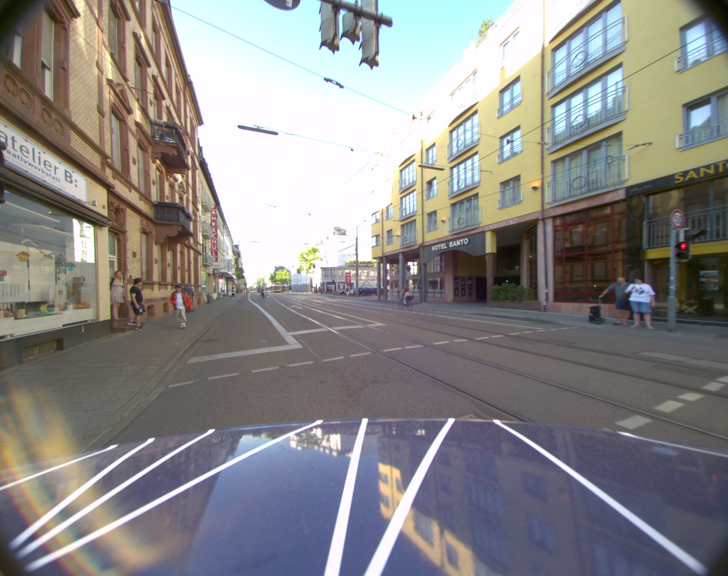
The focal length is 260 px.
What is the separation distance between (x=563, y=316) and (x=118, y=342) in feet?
56.4

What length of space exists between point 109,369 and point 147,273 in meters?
8.21

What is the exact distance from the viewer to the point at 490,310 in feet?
50.8

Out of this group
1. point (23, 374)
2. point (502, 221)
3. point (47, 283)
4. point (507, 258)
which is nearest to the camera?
point (23, 374)

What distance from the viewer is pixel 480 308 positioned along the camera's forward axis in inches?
664

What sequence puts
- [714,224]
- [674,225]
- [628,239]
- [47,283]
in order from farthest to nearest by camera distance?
[628,239] → [714,224] → [674,225] → [47,283]

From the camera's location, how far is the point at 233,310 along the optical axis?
65.5 ft

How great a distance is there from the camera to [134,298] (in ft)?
28.2

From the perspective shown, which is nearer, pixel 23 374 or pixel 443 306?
pixel 23 374

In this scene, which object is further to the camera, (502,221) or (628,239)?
(502,221)

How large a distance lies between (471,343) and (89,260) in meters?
10.9

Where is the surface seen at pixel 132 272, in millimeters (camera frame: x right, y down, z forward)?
(-9022, -716, 9883)

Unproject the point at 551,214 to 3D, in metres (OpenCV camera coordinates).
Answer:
(9.27, -3.77, 12.71)

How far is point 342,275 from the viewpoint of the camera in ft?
208

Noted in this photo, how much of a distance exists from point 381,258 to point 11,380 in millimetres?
28393

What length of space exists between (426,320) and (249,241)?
32.7 m

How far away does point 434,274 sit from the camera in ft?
83.1

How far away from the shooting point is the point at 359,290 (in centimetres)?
4144

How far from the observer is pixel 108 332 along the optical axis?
7750 millimetres

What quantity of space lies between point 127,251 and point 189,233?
477 cm

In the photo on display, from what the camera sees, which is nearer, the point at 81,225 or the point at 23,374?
the point at 23,374

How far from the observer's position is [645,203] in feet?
32.2

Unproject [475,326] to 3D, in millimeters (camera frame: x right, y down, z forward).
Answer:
(4354, 1426, 10151)
